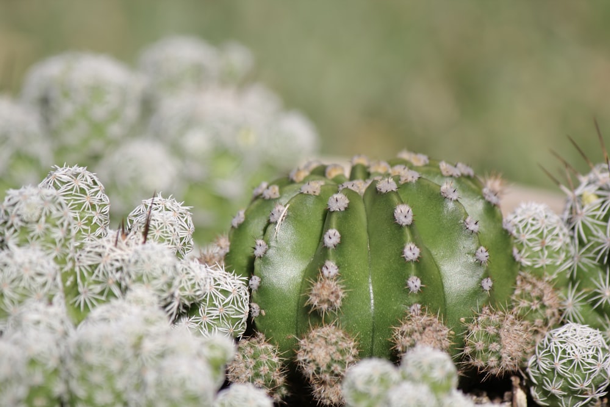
the cactus crown @ (x=371, y=248) overall length: 8.0 centimeters.
